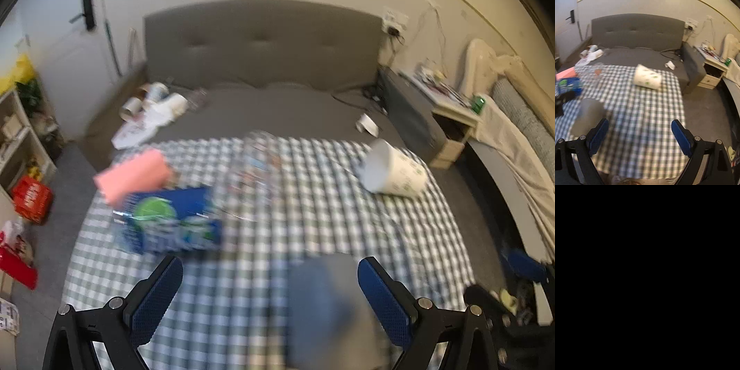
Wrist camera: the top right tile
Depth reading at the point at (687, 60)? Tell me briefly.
It's about 31.4 inches away.
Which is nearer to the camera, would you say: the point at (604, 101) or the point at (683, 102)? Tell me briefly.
Should be the point at (604, 101).
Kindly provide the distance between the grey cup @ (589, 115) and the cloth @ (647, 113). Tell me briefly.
6.2 inches
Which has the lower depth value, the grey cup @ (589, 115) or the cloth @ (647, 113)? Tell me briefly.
Should be the grey cup.
